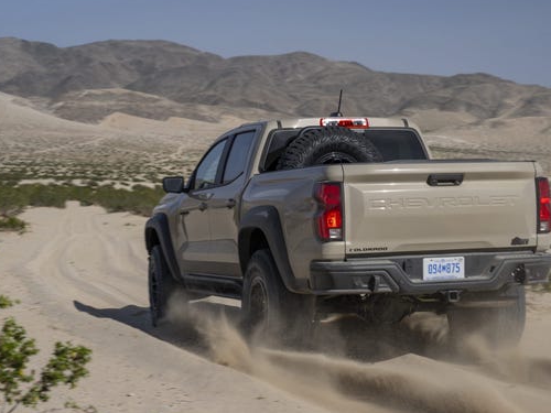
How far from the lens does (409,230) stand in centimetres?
602

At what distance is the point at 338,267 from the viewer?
5.87m

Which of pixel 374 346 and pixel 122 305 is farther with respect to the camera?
pixel 122 305

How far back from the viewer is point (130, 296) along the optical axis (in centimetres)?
1154

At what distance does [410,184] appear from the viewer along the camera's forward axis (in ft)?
19.7

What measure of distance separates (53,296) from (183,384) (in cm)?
494

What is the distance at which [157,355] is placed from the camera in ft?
23.8

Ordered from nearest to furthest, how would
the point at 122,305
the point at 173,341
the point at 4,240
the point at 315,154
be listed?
the point at 315,154, the point at 173,341, the point at 122,305, the point at 4,240

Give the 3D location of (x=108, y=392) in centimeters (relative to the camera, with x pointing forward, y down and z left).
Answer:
(590, 123, 110)

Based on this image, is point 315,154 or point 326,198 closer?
point 326,198

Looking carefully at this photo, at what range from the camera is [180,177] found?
341 inches

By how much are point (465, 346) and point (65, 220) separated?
17.5 m

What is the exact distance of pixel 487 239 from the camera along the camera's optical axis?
20.5 feet

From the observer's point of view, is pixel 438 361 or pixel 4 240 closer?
pixel 438 361

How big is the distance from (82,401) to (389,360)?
2.33 meters

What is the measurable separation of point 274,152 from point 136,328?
8.60 feet

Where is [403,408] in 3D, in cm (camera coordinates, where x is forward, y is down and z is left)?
(565, 129, -82)

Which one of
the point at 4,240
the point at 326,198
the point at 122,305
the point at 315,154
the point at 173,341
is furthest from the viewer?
the point at 4,240

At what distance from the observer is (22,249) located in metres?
16.5

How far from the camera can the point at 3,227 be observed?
1917 centimetres

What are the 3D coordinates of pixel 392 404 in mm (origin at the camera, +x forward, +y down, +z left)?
(5745, 1286, -761)

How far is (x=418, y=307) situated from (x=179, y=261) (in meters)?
3.28

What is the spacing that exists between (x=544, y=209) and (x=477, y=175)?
662mm
